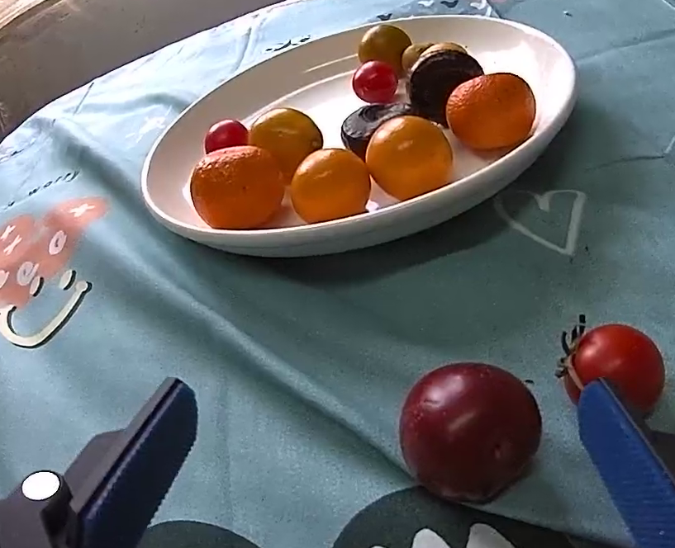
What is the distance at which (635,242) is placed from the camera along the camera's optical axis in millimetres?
178

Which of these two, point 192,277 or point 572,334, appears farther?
point 192,277

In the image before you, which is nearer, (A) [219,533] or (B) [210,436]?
(A) [219,533]

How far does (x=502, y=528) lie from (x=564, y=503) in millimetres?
19

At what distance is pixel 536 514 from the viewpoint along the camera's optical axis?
0.123 m

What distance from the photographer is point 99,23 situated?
37.48 inches

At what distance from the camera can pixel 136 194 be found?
0.299m

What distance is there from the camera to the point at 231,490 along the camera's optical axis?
0.160 metres

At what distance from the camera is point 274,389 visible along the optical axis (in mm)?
184

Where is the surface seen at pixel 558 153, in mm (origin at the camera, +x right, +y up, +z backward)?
(109, 59, -231)

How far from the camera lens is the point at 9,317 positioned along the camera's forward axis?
0.266 meters

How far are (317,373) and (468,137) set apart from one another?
0.434ft

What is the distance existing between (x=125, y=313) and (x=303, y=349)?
0.105m

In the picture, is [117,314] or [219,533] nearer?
[219,533]

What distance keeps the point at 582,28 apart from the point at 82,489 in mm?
391

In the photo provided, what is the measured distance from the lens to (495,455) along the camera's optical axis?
4.68 inches

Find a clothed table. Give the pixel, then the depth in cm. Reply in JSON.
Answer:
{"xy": [304, 312], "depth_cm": 20.6}

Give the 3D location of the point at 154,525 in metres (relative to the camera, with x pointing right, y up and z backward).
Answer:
(-0.066, -0.089, -0.155)
